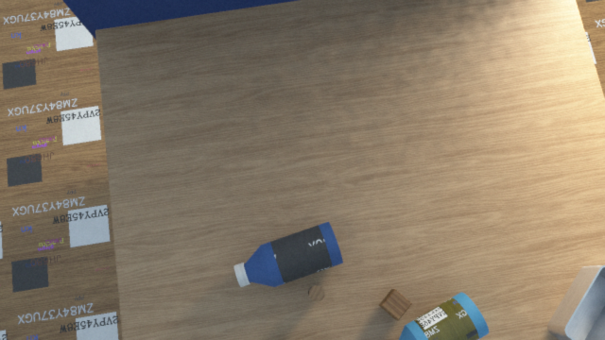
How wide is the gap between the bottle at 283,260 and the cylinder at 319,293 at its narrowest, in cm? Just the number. 1.5
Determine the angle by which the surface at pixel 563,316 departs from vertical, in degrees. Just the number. 0
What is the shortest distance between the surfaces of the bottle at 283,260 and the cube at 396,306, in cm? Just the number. 7.4
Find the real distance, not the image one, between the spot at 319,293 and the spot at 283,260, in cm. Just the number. 6.4
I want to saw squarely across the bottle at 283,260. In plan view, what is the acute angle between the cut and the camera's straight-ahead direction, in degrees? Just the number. 19
